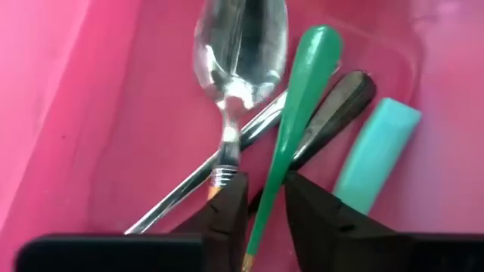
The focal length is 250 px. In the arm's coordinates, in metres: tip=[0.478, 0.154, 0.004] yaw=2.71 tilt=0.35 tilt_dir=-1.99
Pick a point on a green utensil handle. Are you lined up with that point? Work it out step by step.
Green utensil handle: pixel (291, 120)
Where the gripper would land: (266, 180)
Error right in the image ≈ 0.011 m
Error up in the image ≈ 0.027 m
Image right, in the arm's axes = (cos(yaw), sin(yaw)) = (cos(2.71), sin(2.71)) = (-0.908, 0.418)
Image up, in the arm's axes = (-sin(yaw), cos(yaw)) = (-0.418, -0.908)
Move = error right × image right + error up × image up = 0.011 × (-0.908, 0.418) + 0.027 × (-0.418, -0.908) = (-0.021, -0.020) m
New position = tip + move = (0.478, 0.154) + (-0.021, -0.020) = (0.457, 0.134) m
Distance to move = √((-0.021)² + (-0.020)²) = 0.029 m
Lined up (within 0.02 m)? 0.029 ≥ 0.02, so no
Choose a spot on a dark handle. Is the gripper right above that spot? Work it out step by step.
Dark handle: pixel (341, 98)
Where the gripper would land: (266, 180)
Error right in the image ≈ 0.035 m
Error up in the image ≈ 0.037 m
Image right, in the arm's axes = (cos(yaw), sin(yaw)) = (cos(2.71), sin(2.71)) = (-0.908, 0.418)
Image up, in the arm's axes = (-sin(yaw), cos(yaw)) = (-0.418, -0.908)
Move = error right × image right + error up × image up = 0.035 × (-0.908, 0.418) + 0.037 × (-0.418, -0.908) = (-0.047, -0.019) m
New position = tip + move = (0.478, 0.154) + (-0.047, -0.019) = (0.431, 0.135) m
Distance to move = √((-0.047)² + (-0.019)²) = 0.051 m
Lined up (within 0.02 m)? 0.051 ≥ 0.02, so no
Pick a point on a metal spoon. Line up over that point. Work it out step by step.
Metal spoon: pixel (238, 52)
Where the gripper would land: (266, 180)
Error right in the image ≈ -0.013 m
Error up in the image ≈ 0.056 m
Image right, in the arm's axes = (cos(yaw), sin(yaw)) = (cos(2.71), sin(2.71)) = (-0.908, 0.418)
Image up, in the arm's axes = (-sin(yaw), cos(yaw)) = (-0.418, -0.908)
Move = error right × image right + error up × image up = -0.013 × (-0.908, 0.418) + 0.056 × (-0.418, -0.908) = (-0.012, -0.056) m
New position = tip + move = (0.478, 0.154) + (-0.012, -0.056) = (0.466, 0.098) m
Distance to move = √((-0.012)² + (-0.056)²) = 0.057 m
Already lined up (within 0.02 m)? 0.057 ≥ 0.02, so no
